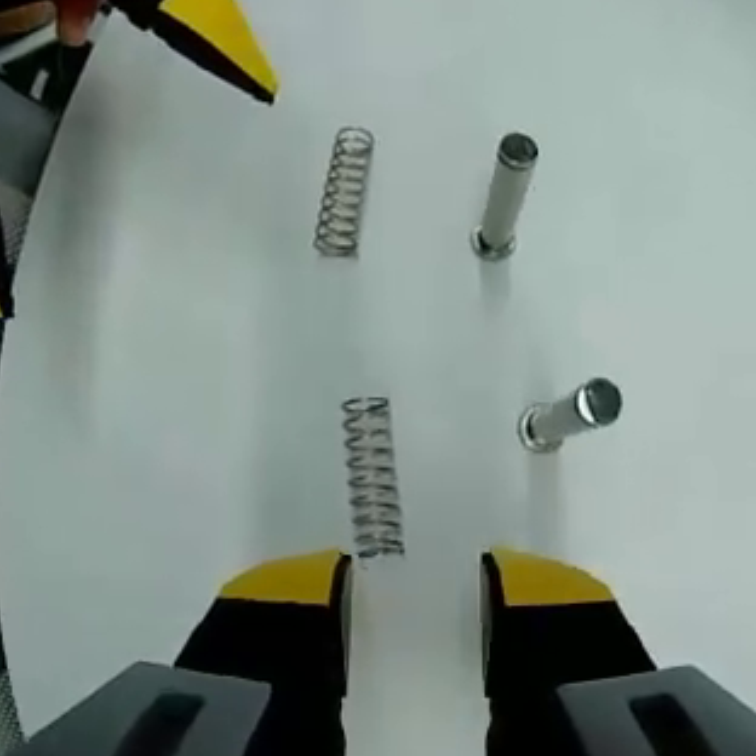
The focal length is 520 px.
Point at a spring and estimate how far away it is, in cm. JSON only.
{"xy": [369, 427], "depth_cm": 17.1}
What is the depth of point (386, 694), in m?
0.142
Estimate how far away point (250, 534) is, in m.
0.161
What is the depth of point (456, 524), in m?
0.160
